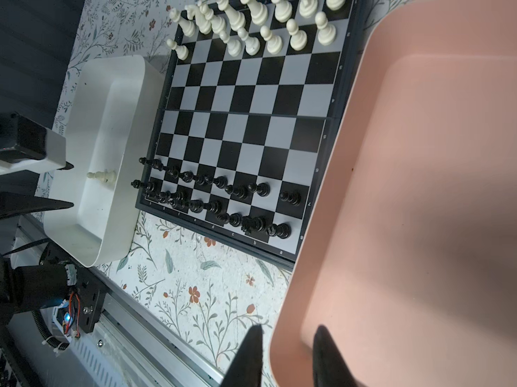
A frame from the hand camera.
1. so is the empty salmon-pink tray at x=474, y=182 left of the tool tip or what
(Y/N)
N.
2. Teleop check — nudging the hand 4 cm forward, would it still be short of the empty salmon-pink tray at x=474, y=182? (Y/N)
Y.
